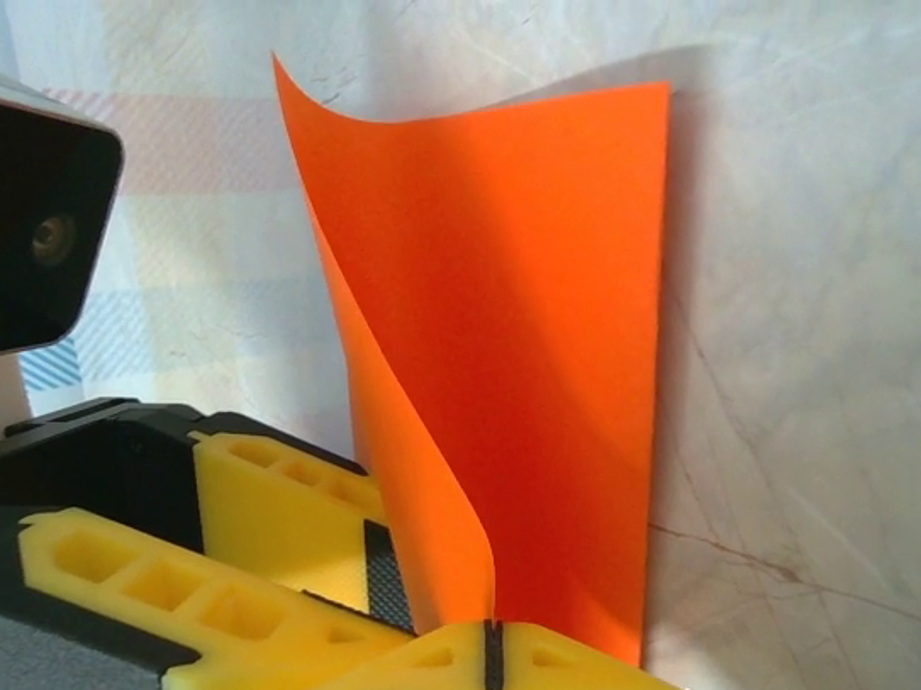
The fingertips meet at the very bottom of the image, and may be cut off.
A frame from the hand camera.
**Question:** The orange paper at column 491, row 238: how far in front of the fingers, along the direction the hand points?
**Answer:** 39 millimeters

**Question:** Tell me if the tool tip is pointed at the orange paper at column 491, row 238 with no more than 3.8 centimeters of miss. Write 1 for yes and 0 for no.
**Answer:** 0

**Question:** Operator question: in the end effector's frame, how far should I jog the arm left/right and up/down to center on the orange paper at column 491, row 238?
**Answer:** 1 millimeter to the left, 50 millimeters up

